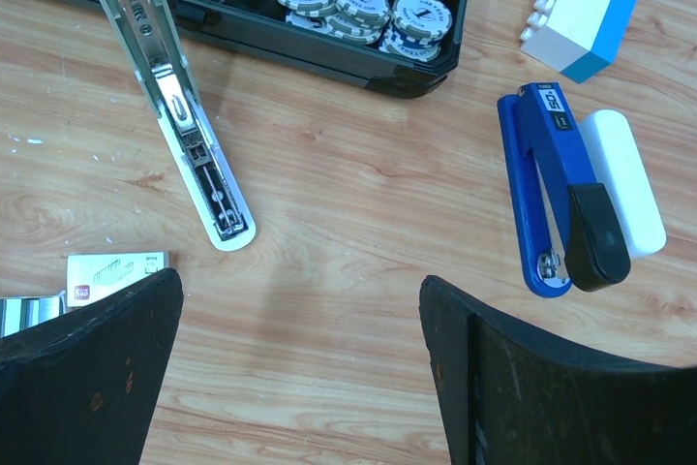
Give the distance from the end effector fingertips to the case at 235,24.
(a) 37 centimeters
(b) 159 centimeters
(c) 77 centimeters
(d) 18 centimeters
d
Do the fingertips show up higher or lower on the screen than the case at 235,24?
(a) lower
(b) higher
a
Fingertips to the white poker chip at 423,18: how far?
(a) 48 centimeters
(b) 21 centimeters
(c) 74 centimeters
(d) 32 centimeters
b
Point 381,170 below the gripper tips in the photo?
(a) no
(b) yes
a
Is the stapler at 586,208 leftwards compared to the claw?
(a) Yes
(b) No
b
